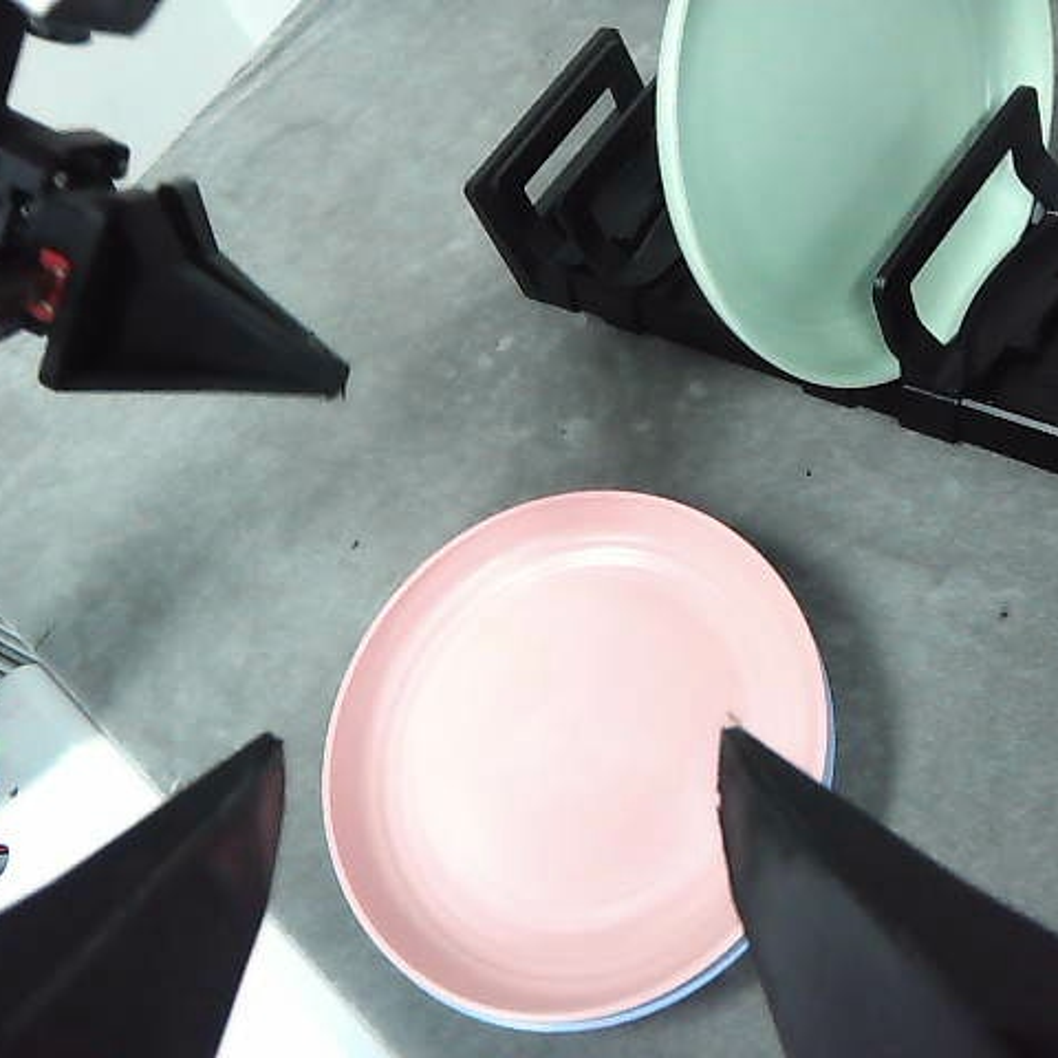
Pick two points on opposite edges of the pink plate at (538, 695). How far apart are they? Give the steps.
Actual size: about 20.0 cm
Opposite edges: (445, 1000), (693, 510)
Size in the image = sqrt((693 - 445)^2 + (1000 - 510)^2) = 549 px
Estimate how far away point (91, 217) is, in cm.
28.2
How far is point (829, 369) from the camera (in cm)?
38.0
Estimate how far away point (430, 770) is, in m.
0.41
